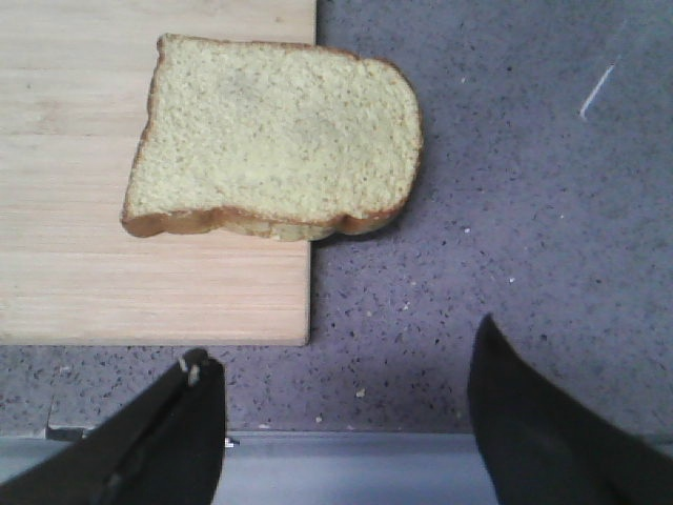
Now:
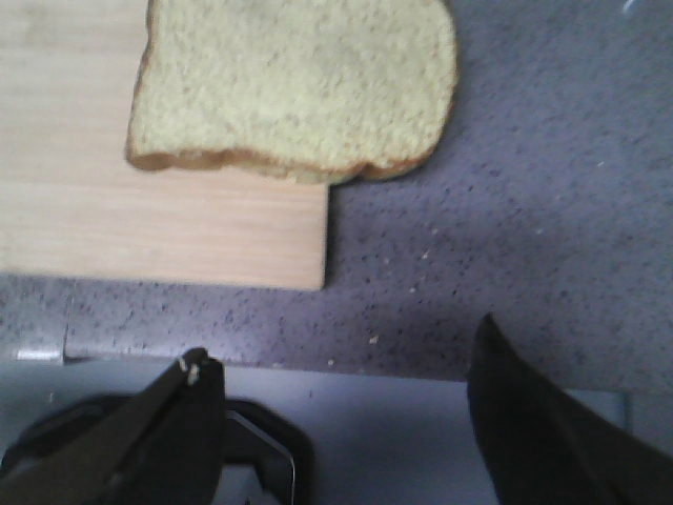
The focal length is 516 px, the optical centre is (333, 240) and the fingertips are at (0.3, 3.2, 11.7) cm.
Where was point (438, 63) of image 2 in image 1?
[405, 130]
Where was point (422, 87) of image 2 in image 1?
[391, 150]
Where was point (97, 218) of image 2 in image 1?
[91, 282]
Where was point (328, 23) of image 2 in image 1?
[307, 101]
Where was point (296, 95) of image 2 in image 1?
[278, 160]
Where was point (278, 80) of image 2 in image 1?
[262, 148]
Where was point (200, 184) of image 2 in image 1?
[190, 246]
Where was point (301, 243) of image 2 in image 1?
[285, 296]
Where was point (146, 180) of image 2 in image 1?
[140, 244]
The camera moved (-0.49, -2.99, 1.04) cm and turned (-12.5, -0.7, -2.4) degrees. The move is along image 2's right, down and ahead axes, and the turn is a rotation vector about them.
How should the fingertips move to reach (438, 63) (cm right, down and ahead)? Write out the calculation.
Match in image 1: (405, 130)
Lens distortion: small
Corrected for the turn = (405, 130) rotated by (12.5, 0.7, 2.4) degrees = (424, 8)
Parallax in y = 8 - 63 = -55 px
Pixels from centre = 8 - 240 = -232 px
Depth = (focal length · move down - pixels from centre · move ahead) / parallax = (516 · (-2.99) - (-232) · 1.04) / (-55) = (-1542.84 - (-241.28)) / (-55) = -1301.56 / (-55) = 23.7 cm
Right of the camera = (x - centre x) · depth / focal length = (438 - 333) · 23.7 / 516 = 4.8 cm
Down from the camera = (y - centre y) · depth / focal length = (63 - 240) · 23.7 / 516 = -8.1 cm
From the fingertips = (right, down, depth) - fingertips = (4.8, -8.1, 23.7) - (0.3, 3.2, 11.7) = (4.5, -11.3, 12.0) cm
Would the fingertips close on that exact spot? no
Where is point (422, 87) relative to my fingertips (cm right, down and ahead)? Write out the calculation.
Match in image 1: (391, 150)
Lens distortion: small
Corrected for the turn = (391, 150) rotated by (12.5, 0.7, 2.4) degrees = (408, 30)
Parallax in y = 30 - 87 = -57 px
Pixels from centre = 30 - 240 = -210 px
Depth = (focal length · move down - pixels from centre · move ahead) / parallax = (516 · (-2.99) - (-210) · 1.04) / (-57) = (-1542.84 - (-218.4)) / (-57) = -1324.44 / (-57) = 23.2 cm
Right of the camera = (x - centre x) · depth / focal length = (422 - 333) · 23.2 / 516 = 4.0 cm
Down from the camera = (y - centre y) · depth / focal length = (87 - 240) · 23.2 / 516 = -6.9 cm
From the fingertips = (right, down, depth) - fingertips = (4.0, -6.9, 23.2) - (0.3, 3.2, 11.7) = (3.7, -10.1, 11.5) cm
Would the fingertips close on that exact spot? no
